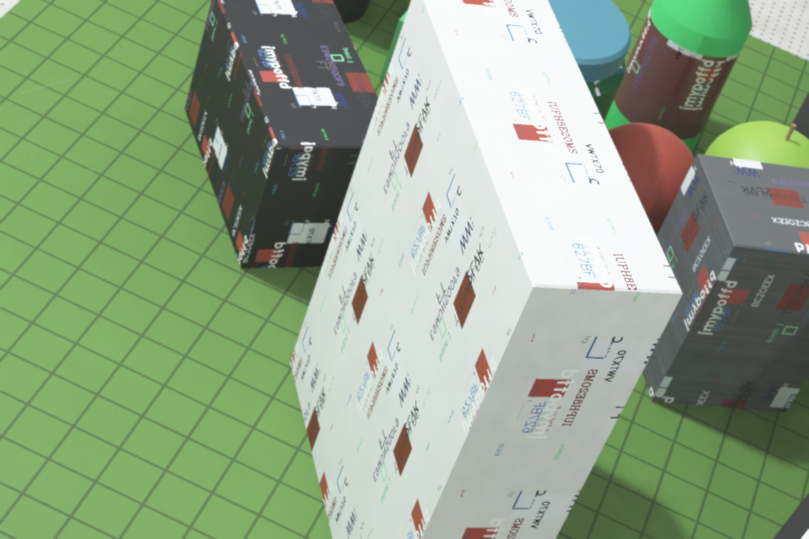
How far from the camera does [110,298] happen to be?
85.2 cm

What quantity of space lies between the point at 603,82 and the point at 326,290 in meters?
0.191

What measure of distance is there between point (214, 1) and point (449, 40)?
0.263 meters

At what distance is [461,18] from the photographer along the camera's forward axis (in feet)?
2.303

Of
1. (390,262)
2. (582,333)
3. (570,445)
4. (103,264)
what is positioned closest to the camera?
(582,333)

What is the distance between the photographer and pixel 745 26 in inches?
39.87

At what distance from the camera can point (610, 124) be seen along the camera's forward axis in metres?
1.067

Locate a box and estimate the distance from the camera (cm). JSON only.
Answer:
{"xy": [736, 287], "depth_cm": 85.4}

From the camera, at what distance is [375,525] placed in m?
0.730

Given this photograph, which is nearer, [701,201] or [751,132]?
[701,201]

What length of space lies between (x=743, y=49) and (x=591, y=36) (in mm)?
313

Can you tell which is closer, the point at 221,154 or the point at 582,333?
the point at 582,333

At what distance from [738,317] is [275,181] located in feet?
0.755

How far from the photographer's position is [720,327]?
2.860ft

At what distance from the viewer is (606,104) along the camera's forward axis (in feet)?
2.977

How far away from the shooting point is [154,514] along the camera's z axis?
2.511ft

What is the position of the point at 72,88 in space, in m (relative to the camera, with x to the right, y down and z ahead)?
(-0.175, -0.095, 0.958)

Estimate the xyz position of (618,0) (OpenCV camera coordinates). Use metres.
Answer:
(0.139, -0.175, 1.179)
